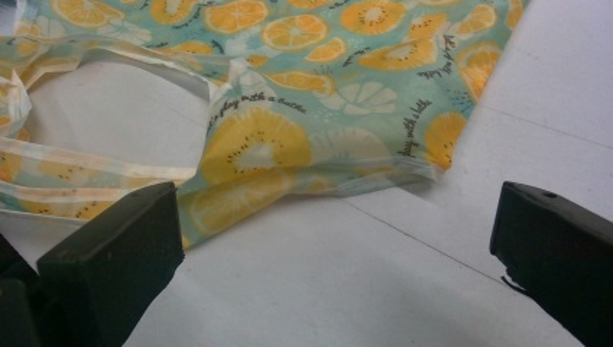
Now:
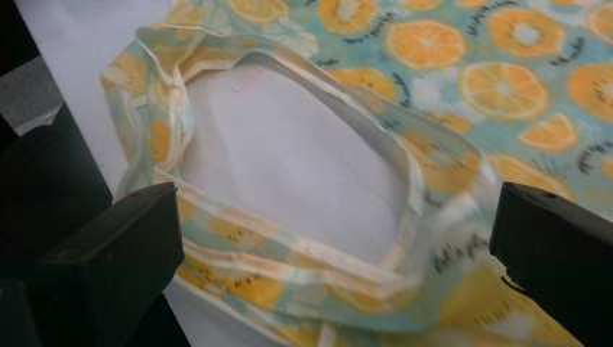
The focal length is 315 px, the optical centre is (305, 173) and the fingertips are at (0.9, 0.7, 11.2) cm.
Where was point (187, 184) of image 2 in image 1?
[11, 139]
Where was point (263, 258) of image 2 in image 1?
[98, 188]
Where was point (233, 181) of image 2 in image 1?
[78, 147]
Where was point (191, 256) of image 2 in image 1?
[26, 200]
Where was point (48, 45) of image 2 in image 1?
out of view
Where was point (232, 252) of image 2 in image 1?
[65, 188]
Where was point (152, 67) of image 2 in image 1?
out of view
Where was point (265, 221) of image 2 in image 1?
[92, 157]
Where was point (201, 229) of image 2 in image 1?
[32, 175]
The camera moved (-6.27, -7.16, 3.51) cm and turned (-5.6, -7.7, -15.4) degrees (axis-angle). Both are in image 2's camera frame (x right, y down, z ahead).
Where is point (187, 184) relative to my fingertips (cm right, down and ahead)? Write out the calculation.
Match in image 1: (11, 139)
Lens distortion: small
With the camera's turn undone = (11, 139) rotated by (5.6, 7.7, 15.4) degrees = (96, 47)
Parallax in y = 47 - 184 = -137 px
Pixels from centre = 47 - 173 = -126 px
Depth = (focal length × move down - pixels from centre × move ahead) / parallax = (315 × (-7.16) - (-126) × 3.51) / (-137) = (-2255.4 - (-442.26)) / (-137) = -1813.14 / (-137) = 13.2 cm
Right of the camera = (x - centre x) × depth / focal length = (187 - 305) × 13.2 / 315 = -4.9 cm
Down from the camera = (y - centre y) × depth / focal length = (184 - 173) × 13.2 / 315 = 0.5 cm
From the fingertips = (right, down, depth) - fingertips = (-4.9, 0.5, 13.2) - (0.9, 0.7, 11.2) = (-5.8, -0.2, 2.0) cm
If I closed now, would that point be between the fingertips? no
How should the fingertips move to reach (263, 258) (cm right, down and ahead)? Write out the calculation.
Match in image 1: (98, 188)
Lens distortion: small
With the camera's turn undone = (98, 188) rotated by (5.6, 7.7, 15.4) degrees = (159, 111)
Parallax in y = 111 - 258 = -147 px
Pixels from centre = 111 - 173 = -62 px
Depth = (focal length × move down - pixels from centre × move ahead) / parallax = (315 × (-7.16) - (-62) × 3.51) / (-147) = (-2255.4 - (-217.62)) / (-147) = -2037.78 / (-147) = 13.9 cm
Right of the camera = (x - centre x) × depth / focal length = (263 - 305) × 13.9 / 315 = -1.9 cm
Down from the camera = (y - centre y) × depth / focal length = (258 - 173) × 13.9 / 315 = 3.8 cm
From the fingertips = (right, down, depth) - fingertips = (-1.9, 3.8, 13.9) - (0.9, 0.7, 11.2) = (-2.8, 3.1, 2.7) cm
If I closed now, would that point be between the fingertips? no
